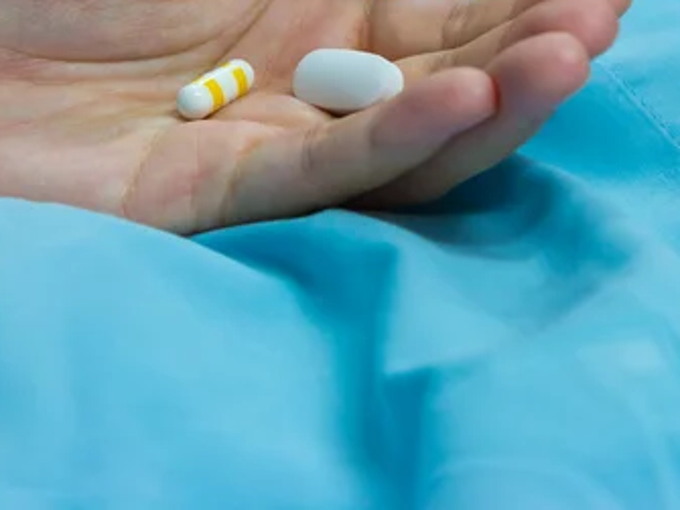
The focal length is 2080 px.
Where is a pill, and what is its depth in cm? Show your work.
Pixel: (346, 80)
Endpoints: (295, 80), (402, 80)
Apparent size = 402 - 295 = 107 px
Real size: about 2.1 cm
Distance from the camera = focal length * real size / apparent size = 2080 * 2.1 / 107 = 40.8 cm
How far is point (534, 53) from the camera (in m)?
0.36
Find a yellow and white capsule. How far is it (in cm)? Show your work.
Pixel: (216, 90)
Endpoints: (181, 110), (250, 68)
Apparent size = sqrt((250 - 181)^2 + (110 - 68)^2) = 81 px
Real size: about 1.6 cm
Distance from the camera = focal length * real size / apparent size = 2080 * 1.6 / 81 = 41.1 cm
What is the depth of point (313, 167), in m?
0.39
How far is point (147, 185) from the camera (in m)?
0.40
